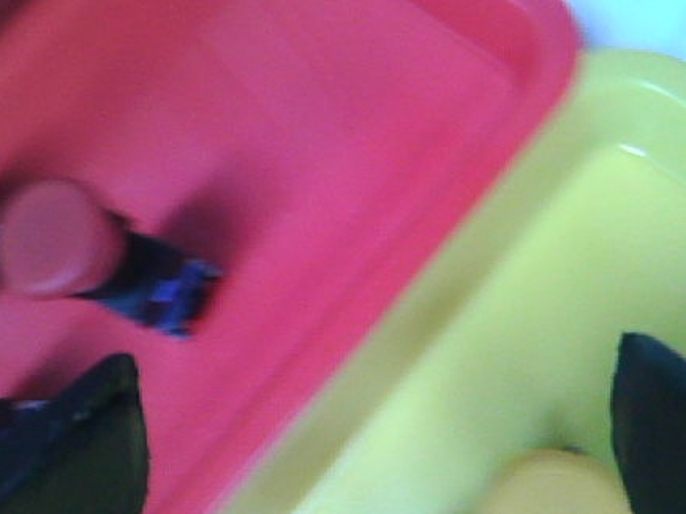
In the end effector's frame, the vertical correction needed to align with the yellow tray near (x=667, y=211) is 2.9 centimeters down.
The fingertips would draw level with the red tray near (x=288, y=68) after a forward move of 22.0 centimeters.
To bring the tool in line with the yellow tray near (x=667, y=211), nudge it right.
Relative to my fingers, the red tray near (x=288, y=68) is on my left.
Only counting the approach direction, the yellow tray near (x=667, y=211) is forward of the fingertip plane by 15.1 centimeters.
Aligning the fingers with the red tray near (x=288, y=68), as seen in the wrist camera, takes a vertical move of 0.6 centimeters up.
